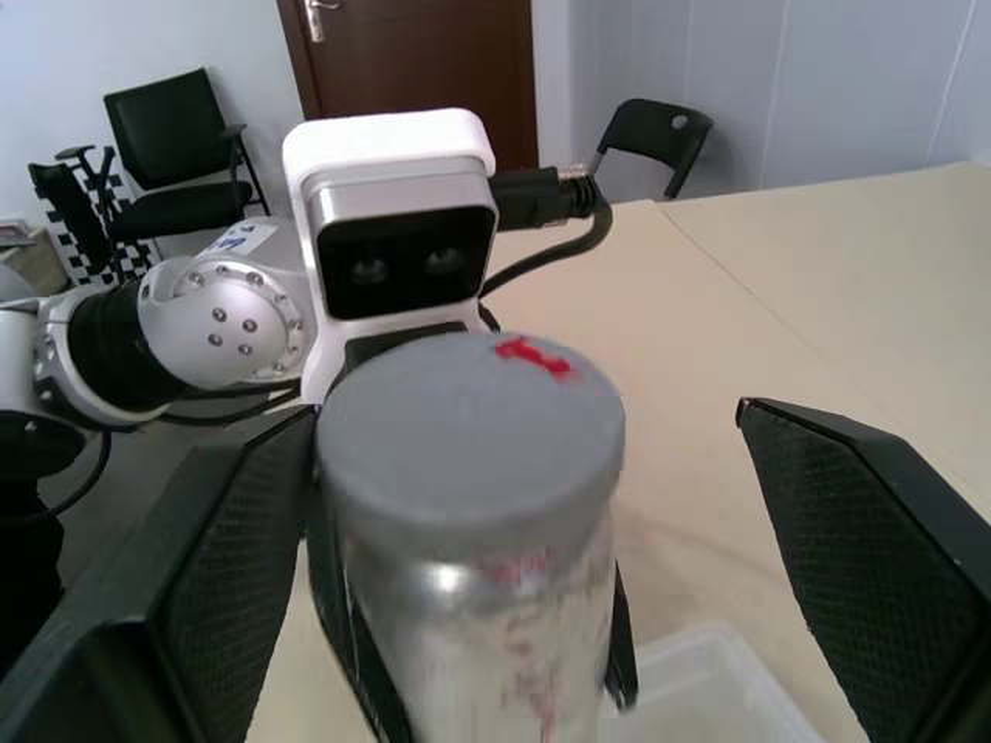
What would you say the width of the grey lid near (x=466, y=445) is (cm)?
around 4.3 cm
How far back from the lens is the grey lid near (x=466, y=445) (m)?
around 0.083 m
